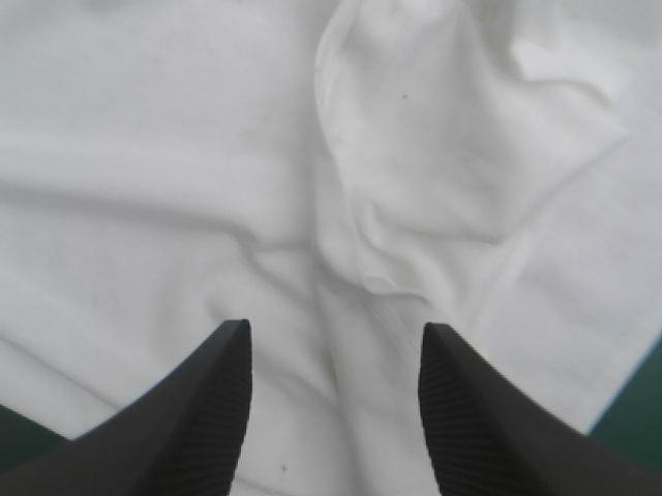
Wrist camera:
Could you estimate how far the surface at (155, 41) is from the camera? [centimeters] That's 18.6 cm.
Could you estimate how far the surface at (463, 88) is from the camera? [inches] That's 6.6 in.
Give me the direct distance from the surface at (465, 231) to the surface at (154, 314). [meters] Just about 0.132 m.
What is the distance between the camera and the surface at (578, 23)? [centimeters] I'd estimate 15.5 cm.
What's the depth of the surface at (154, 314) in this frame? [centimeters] 21.6 cm or so.
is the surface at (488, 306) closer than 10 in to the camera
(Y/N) Y
